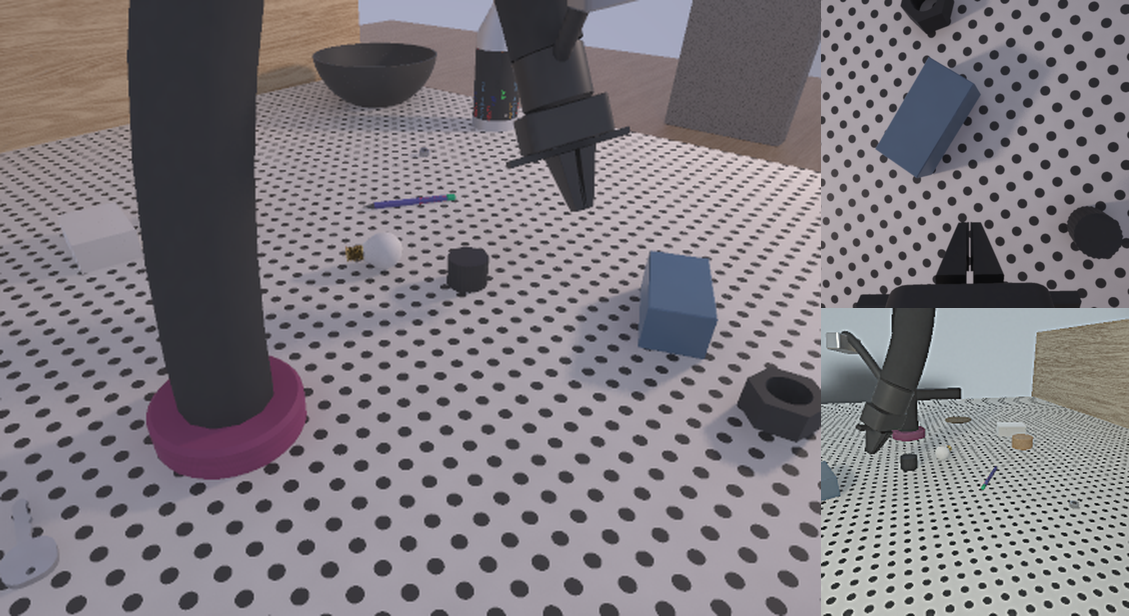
Prompt: What is the distance between the camera and the nut seen at <930, 16>? A rough figure will do.
Response: 20cm

Prompt: Looking at this photo, is the point at <906, 198> farther from the camera than the block seen at <928, 119>?
Response: yes

Prompt: Ranking the point at <844, 236> and the cap seen at <1094, 232> by distance from the camera, which comes out farther?
Response: the point at <844, 236>

Prompt: closest to cam between the point at <925, 162> and the point at <877, 264>?
Response: the point at <925, 162>

Prompt: How far off is the point at <1085, 222> from whoever took this picture? A rough figure will do.
Response: 17cm

